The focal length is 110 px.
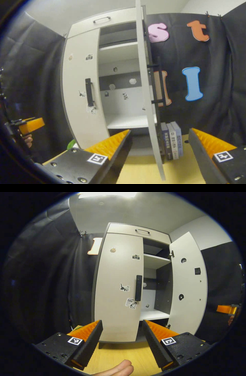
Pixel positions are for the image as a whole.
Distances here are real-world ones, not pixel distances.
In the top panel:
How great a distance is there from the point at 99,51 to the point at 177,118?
0.776m

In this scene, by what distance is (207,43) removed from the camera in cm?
60.2

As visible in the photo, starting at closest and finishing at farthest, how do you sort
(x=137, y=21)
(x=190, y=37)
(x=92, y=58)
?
(x=137, y=21)
(x=92, y=58)
(x=190, y=37)

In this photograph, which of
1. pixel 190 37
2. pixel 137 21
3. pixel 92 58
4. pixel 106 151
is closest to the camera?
pixel 106 151

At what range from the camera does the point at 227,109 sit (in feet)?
1.945

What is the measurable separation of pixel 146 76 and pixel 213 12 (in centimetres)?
130.0

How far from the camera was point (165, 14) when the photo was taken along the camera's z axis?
73.9cm

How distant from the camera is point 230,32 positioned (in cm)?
43.2

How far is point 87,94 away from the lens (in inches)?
18.68

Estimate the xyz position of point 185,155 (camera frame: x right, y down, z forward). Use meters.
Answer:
(0.352, 0.484, 0.498)

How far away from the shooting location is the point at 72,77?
50.5cm

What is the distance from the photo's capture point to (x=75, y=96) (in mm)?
517

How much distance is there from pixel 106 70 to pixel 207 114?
89.9 cm

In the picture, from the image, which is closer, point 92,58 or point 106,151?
point 106,151

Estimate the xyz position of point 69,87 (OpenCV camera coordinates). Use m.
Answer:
(-0.284, -0.020, 0.515)

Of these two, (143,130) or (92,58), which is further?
(143,130)

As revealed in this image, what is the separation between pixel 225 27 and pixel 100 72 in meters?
1.217

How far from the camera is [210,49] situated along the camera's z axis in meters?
0.601

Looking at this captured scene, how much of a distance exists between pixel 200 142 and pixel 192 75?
29.82 inches

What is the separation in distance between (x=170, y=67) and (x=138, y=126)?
55.3cm

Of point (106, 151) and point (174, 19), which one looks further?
point (174, 19)

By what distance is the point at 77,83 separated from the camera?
0.506 meters

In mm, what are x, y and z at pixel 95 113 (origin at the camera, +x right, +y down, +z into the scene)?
(-140, 115, 512)
